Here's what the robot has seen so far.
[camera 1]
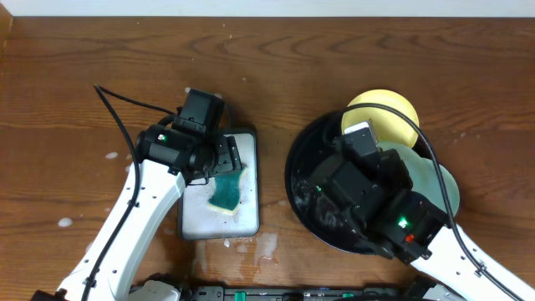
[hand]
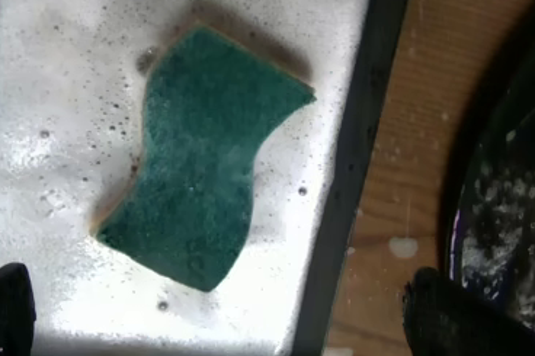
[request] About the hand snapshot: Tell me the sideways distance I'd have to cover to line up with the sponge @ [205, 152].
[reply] 0.6 cm to the left.
